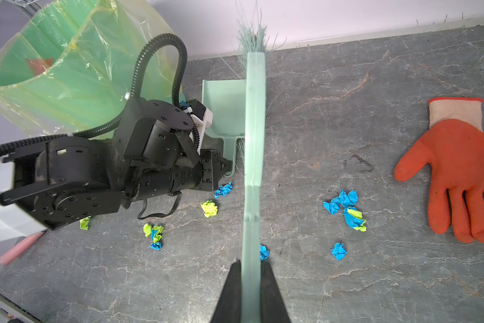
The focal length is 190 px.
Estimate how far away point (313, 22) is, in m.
0.475
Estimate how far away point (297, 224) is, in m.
0.342
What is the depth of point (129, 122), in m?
0.192
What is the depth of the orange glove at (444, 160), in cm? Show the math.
Real size ≈ 21.2 cm
Edge pixels: (428, 106), (469, 242)
Size in pixels = √((469 − 428)² + (242 − 106)²) = 142 px
Depth = focal length × real size ÷ size in pixels = 190 × 21.2 ÷ 142 = 28.4 cm
